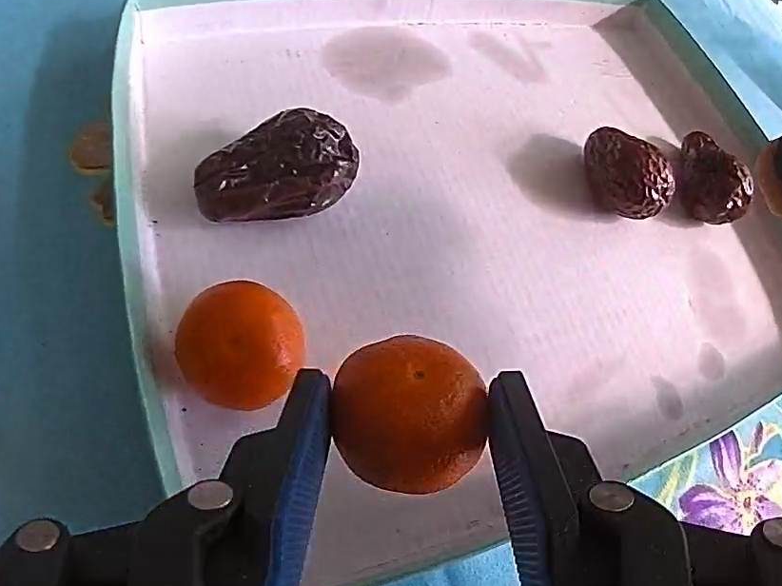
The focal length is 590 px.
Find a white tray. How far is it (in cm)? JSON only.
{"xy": [489, 19], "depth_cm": 29.0}
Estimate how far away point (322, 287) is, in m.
0.189
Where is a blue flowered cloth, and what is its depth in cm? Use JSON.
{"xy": [32, 19], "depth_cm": 22.3}
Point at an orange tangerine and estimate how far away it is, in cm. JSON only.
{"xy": [410, 419], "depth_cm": 11.0}
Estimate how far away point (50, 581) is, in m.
0.056
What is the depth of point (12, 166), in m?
0.186
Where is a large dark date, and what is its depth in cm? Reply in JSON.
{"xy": [277, 178], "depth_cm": 17.8}
